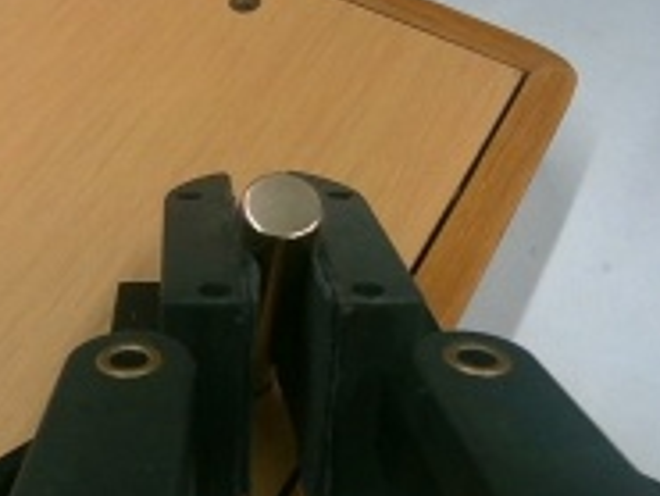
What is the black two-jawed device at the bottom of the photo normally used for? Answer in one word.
Gripping
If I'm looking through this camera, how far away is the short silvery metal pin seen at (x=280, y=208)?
About 9.3 centimetres.
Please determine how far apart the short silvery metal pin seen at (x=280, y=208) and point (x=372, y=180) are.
About 4.2 centimetres.
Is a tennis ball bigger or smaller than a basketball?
A tennis ball is smaller than a basketball.
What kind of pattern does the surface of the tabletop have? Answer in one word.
Woodgrain
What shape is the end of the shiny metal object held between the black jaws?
The end of the metal object is round and flat, like a disc.
